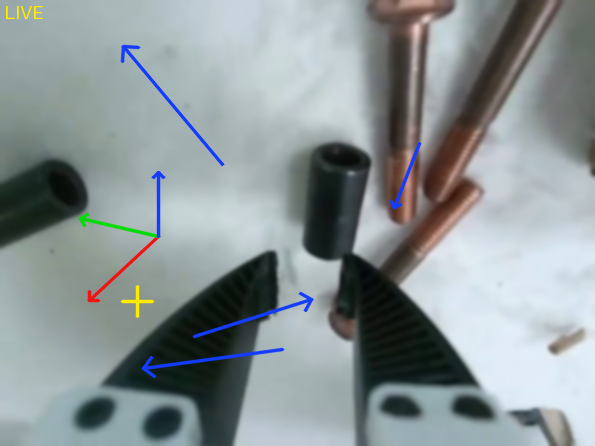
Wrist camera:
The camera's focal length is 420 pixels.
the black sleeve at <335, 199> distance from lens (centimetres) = 13
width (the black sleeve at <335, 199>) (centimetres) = 2
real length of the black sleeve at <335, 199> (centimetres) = 4
